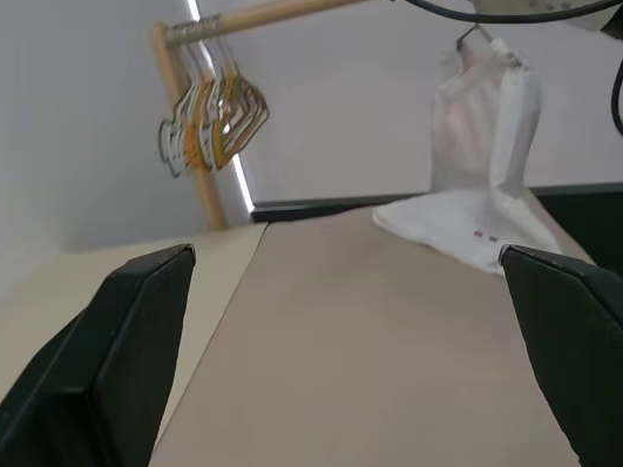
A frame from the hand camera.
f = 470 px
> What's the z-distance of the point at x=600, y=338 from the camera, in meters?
Approx. 0.072 m.
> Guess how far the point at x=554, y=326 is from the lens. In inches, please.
Approx. 3.3 in.
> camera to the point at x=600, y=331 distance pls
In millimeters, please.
Approx. 72 mm.
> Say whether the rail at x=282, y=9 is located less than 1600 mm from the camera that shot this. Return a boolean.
True
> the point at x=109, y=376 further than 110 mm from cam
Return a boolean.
False
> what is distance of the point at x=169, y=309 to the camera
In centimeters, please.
Approx. 8.5 cm.
